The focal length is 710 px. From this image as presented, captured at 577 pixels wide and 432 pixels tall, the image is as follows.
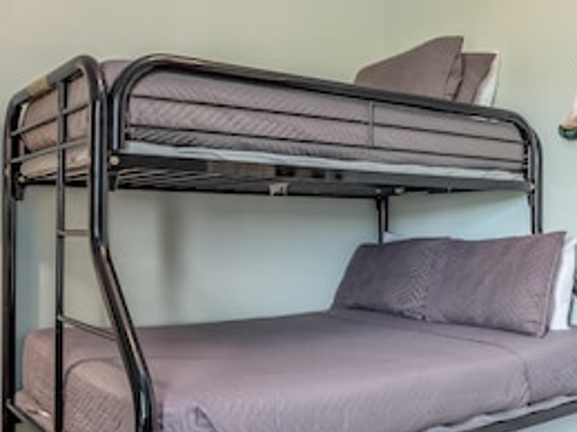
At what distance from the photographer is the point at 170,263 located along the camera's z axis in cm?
290

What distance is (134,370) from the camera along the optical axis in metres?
1.49

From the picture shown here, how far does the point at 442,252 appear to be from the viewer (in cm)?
285

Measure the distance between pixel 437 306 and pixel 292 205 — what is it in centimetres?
86

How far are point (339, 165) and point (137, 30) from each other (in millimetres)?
1244

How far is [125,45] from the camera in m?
2.83

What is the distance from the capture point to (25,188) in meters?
2.55

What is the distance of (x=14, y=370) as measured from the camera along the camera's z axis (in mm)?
2499

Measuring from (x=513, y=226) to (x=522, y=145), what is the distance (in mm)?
363

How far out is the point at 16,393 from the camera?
248 centimetres

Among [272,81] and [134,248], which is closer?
[272,81]

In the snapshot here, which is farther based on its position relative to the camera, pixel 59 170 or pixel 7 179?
pixel 7 179

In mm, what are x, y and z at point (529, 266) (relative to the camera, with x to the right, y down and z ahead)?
(851, 178, 2456)

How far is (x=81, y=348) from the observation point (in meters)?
2.08

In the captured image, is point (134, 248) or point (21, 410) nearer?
point (21, 410)

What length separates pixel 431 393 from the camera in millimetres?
1866

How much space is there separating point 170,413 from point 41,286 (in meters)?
1.29

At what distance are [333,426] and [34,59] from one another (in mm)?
1768

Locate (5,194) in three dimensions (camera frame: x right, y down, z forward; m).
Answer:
(-0.97, -0.07, 2.48)

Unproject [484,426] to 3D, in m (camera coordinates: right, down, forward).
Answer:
(0.58, 0.62, 2.04)

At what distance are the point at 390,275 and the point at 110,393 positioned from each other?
61.8 inches

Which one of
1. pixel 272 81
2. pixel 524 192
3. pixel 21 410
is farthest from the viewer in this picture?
pixel 524 192

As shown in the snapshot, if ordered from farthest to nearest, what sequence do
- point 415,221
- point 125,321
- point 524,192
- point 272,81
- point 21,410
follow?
point 415,221 → point 524,192 → point 21,410 → point 272,81 → point 125,321
